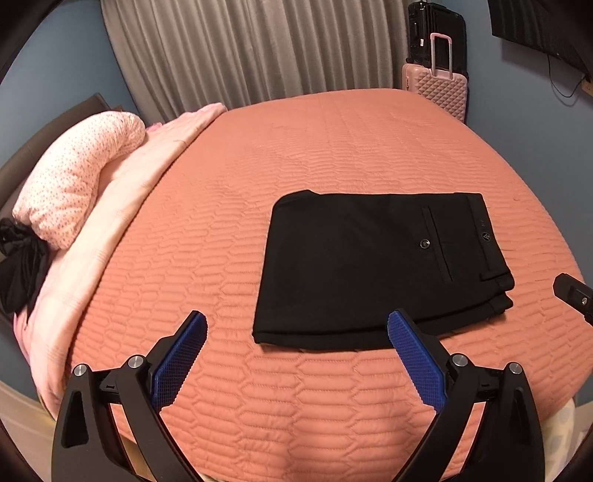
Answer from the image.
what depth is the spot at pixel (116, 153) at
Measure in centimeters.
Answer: 76.6 centimeters
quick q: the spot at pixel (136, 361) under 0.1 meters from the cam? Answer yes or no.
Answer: yes
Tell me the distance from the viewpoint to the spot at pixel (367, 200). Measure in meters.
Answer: 0.344 meters
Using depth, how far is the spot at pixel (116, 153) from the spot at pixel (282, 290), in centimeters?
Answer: 110.2 centimeters
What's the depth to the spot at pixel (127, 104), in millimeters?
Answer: 1355 millimeters
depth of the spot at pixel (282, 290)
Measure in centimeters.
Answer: 28.2 centimeters
